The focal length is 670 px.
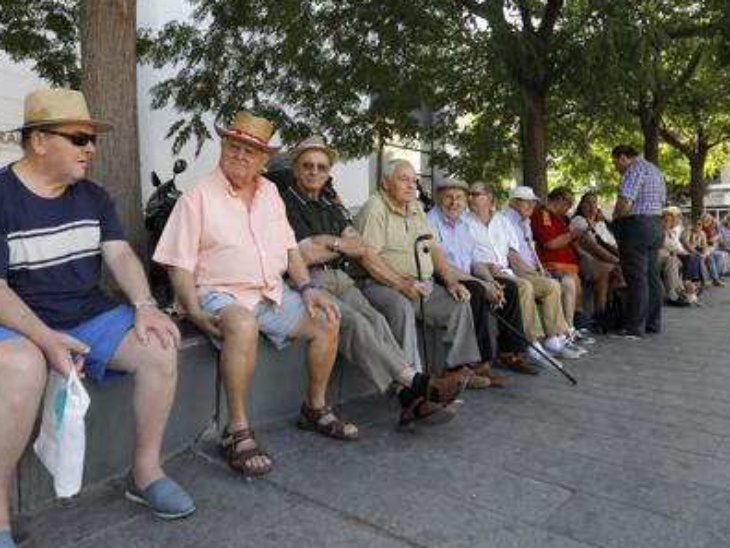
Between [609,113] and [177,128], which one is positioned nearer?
[177,128]

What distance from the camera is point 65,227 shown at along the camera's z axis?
261 centimetres

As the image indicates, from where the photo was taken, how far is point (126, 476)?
2.89m

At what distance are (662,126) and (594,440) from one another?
14.5 m

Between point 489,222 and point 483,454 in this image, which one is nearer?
point 483,454

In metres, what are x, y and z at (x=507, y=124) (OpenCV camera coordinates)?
(2.00, -2.09, 9.35)

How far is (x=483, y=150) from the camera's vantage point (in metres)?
9.88

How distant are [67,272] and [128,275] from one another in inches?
9.4

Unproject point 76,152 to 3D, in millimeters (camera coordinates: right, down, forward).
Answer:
(-1132, -477, 2593)

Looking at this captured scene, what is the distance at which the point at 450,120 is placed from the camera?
9.82 metres

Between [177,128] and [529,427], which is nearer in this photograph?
[529,427]

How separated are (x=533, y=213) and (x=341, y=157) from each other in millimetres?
2928

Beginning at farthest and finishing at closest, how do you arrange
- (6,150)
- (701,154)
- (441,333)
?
(701,154)
(6,150)
(441,333)

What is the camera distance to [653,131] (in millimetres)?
12490

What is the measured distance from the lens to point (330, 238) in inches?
157

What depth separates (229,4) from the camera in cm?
732

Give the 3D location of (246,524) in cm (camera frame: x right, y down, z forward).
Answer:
(-45, 94, 250)

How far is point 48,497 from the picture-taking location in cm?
264

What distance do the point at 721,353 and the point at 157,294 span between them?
5018mm

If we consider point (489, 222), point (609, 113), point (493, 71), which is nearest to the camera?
point (489, 222)

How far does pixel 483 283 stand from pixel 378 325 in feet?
4.22

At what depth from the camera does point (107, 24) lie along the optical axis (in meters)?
3.99

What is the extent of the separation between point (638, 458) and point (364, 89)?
5.36 metres
